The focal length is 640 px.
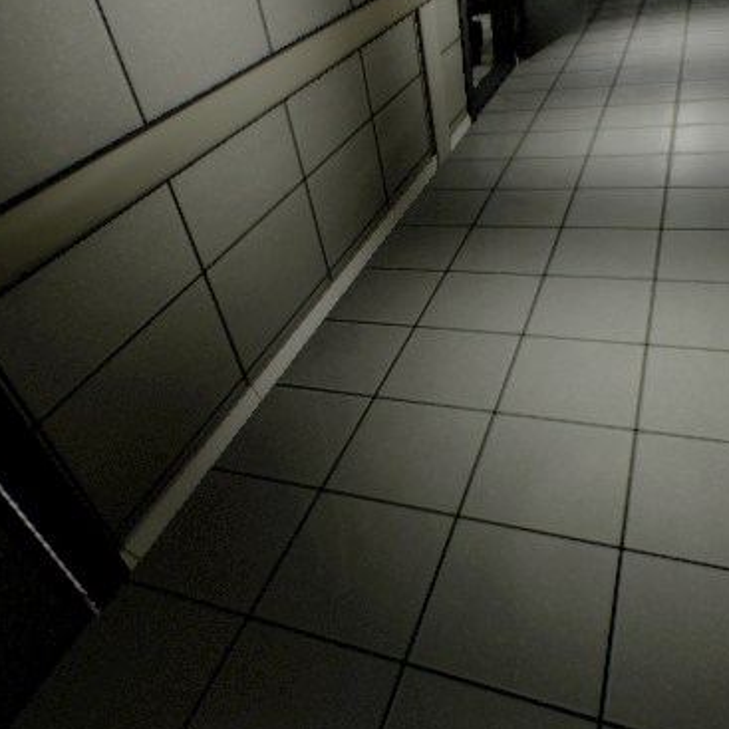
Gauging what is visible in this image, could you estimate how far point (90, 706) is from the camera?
1.80 metres

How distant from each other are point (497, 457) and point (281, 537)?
0.79 m

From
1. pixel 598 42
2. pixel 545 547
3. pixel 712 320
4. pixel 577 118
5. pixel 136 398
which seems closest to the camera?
pixel 545 547

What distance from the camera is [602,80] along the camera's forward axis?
17.3ft

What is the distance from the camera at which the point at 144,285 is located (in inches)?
82.3

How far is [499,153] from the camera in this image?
14.5 feet

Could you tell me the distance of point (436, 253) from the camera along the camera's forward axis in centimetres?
346

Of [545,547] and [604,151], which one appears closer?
[545,547]

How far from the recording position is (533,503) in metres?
2.03

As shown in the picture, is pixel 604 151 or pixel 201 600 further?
pixel 604 151

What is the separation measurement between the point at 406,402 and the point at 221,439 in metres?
0.74

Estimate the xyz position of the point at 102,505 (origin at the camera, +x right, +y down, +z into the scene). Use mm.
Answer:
(-816, 439, 2028)

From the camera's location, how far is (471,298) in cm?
304

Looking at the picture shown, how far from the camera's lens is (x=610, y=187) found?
12.1ft

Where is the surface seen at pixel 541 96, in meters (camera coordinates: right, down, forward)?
(1.49, -2.25, 5.26)

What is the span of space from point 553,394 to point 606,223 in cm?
142

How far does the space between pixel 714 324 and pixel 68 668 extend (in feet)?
8.53

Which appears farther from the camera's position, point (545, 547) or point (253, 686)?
point (545, 547)

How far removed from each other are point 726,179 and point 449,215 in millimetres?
1557

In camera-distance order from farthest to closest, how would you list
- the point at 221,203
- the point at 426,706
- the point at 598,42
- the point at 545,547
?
the point at 598,42, the point at 221,203, the point at 545,547, the point at 426,706

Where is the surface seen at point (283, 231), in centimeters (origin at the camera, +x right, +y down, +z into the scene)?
(-35, -58, 279)

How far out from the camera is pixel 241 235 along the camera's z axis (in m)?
2.52

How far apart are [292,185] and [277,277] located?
42 cm
